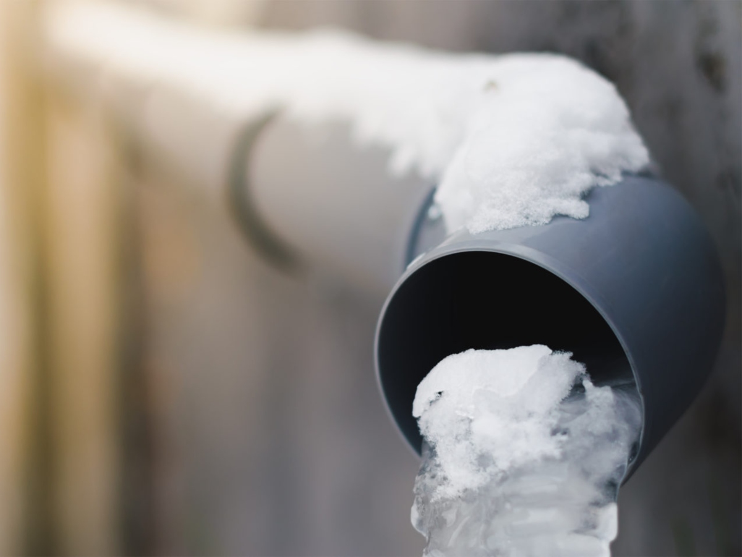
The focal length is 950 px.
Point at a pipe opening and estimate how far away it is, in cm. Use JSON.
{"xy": [486, 323], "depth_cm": 29.2}
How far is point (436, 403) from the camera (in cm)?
24.4
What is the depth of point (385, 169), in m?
0.337
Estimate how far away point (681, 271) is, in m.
0.245
